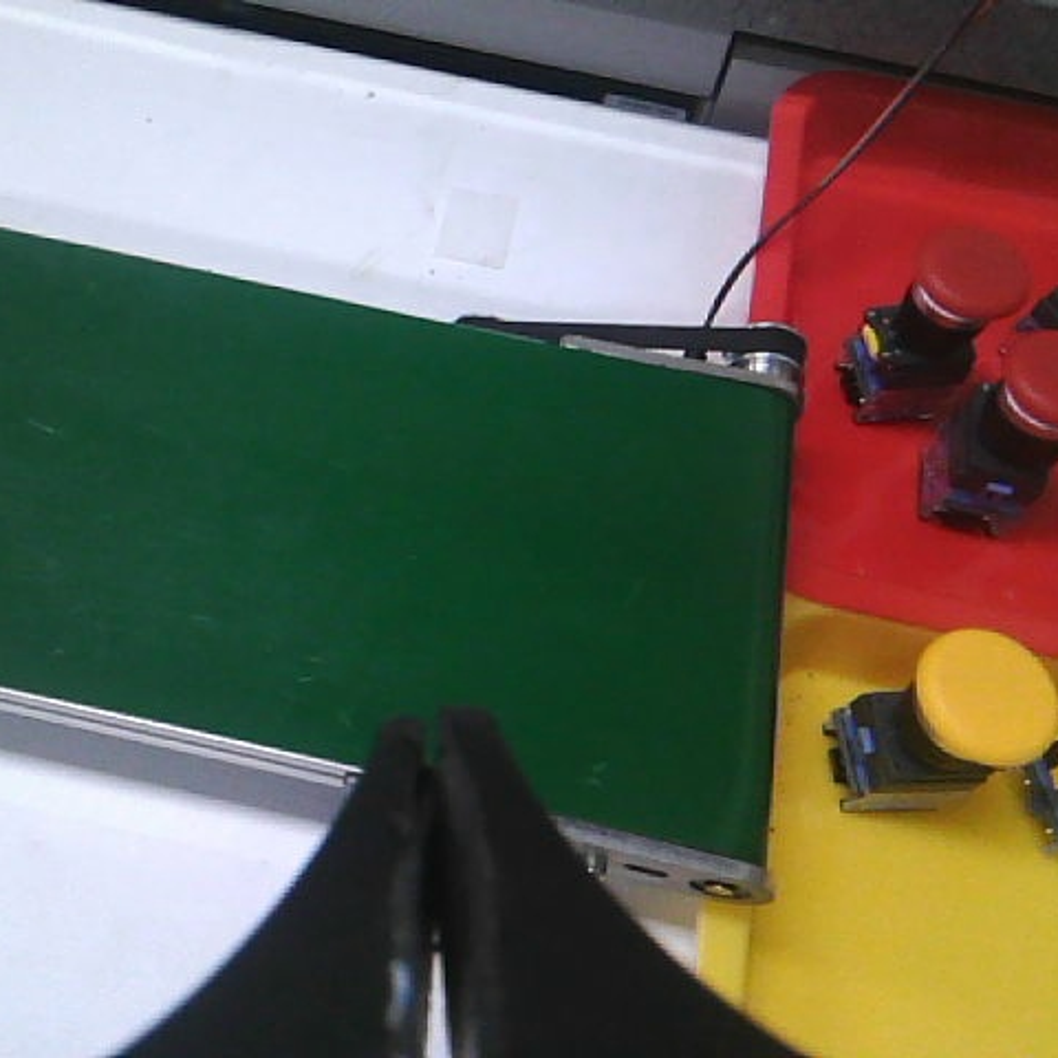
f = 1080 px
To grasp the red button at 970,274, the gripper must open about three centimetres.
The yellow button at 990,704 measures four centimetres across.
